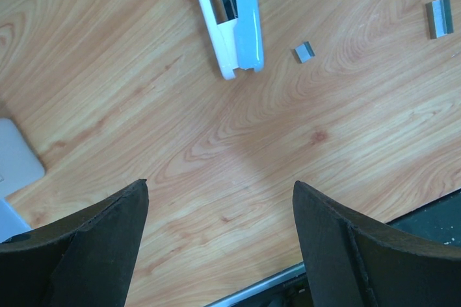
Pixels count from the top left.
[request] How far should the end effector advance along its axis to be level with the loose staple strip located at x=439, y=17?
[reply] 0.143 m
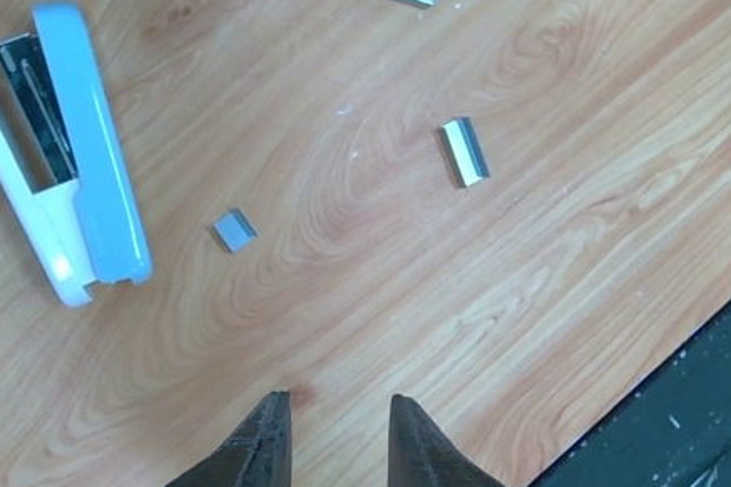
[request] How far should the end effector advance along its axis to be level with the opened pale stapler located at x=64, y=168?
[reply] 0.129 m
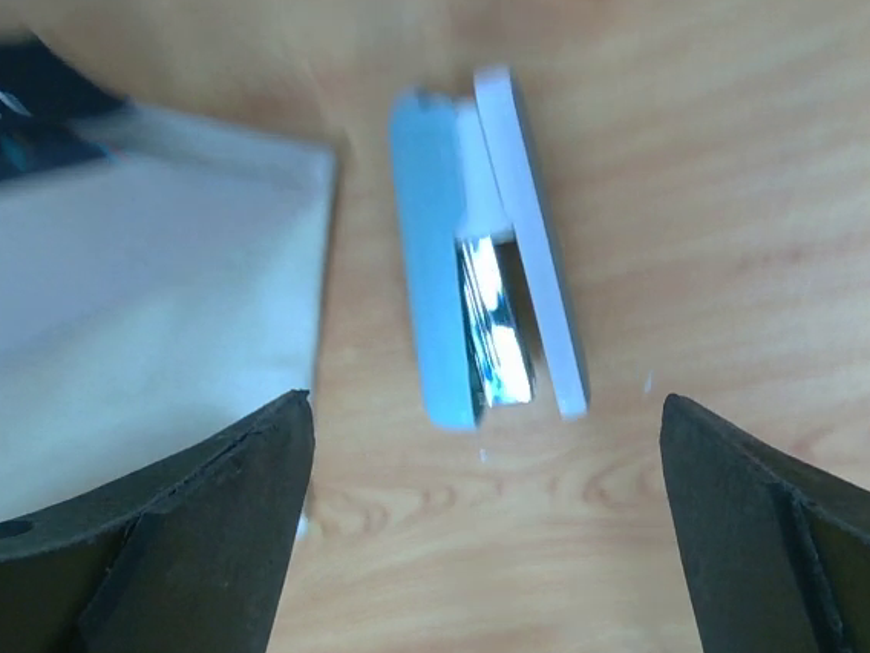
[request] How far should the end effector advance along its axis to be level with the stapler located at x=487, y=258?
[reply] 0.058 m
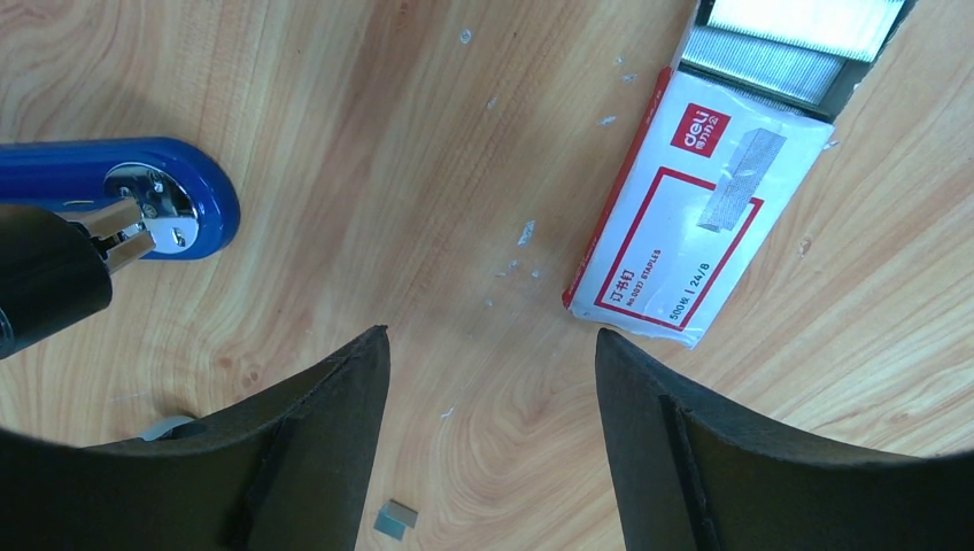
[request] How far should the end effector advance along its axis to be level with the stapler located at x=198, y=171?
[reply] 0.030 m
